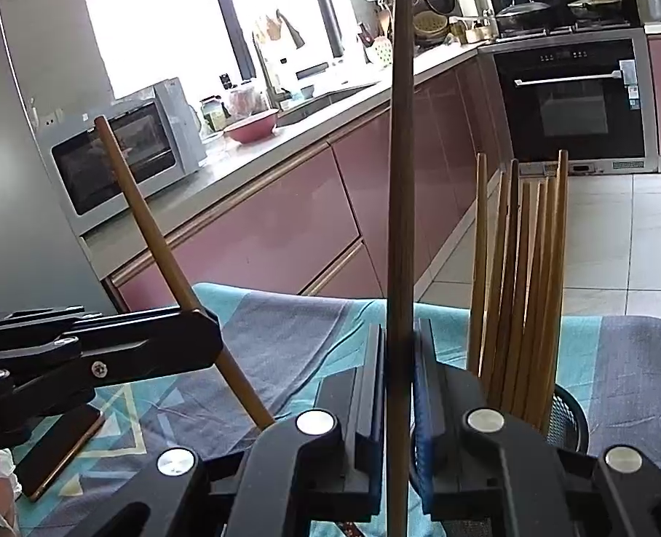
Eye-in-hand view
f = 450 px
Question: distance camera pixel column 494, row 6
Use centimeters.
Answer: Depth: 222.8 centimeters.

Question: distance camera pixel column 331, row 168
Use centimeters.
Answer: Depth: 126.1 centimeters.

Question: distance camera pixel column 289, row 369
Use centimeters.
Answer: Depth: 45.0 centimeters.

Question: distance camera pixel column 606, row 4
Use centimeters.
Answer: Depth: 166.9 centimeters.

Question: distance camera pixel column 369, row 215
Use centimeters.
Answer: Depth: 142.1 centimeters.

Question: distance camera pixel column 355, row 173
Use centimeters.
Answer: Depth: 135.4 centimeters.

